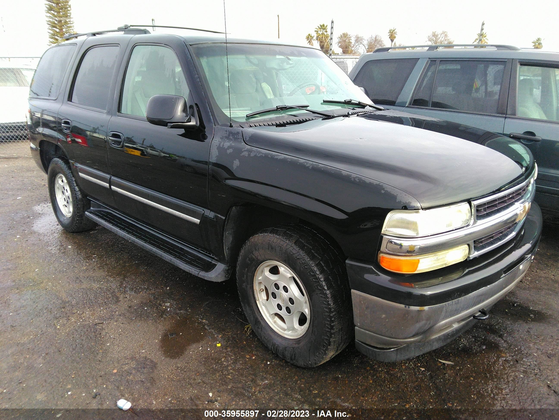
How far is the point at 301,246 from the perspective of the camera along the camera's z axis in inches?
86.3

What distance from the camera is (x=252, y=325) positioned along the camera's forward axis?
2660mm

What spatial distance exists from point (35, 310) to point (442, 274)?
9.66 ft

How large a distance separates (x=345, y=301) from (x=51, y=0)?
55.5 m

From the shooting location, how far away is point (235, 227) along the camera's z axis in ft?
8.63

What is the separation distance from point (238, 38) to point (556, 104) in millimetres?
3163

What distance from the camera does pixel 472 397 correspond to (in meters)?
2.23

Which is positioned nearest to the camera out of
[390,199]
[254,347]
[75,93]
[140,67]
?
[390,199]

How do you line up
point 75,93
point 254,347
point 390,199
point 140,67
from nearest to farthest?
1. point 390,199
2. point 254,347
3. point 140,67
4. point 75,93

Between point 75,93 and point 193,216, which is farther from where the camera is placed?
point 75,93

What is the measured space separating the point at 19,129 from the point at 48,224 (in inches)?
250

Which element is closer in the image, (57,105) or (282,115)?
(282,115)

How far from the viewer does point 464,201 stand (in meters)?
1.97

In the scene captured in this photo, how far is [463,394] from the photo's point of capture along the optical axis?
2252 millimetres

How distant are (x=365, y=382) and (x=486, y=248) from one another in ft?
3.35

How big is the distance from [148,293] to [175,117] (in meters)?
1.56

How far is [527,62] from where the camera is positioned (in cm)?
414

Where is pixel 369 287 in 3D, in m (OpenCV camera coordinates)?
(0.43, 0.37, 1.93)

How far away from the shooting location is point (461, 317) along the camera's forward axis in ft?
6.68

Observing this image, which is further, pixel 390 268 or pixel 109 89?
pixel 109 89

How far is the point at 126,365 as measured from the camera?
2.51 m

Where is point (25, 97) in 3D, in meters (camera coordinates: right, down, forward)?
(-6.10, -2.68, 9.69)

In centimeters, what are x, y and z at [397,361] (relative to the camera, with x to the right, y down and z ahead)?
(68, 88, 233)
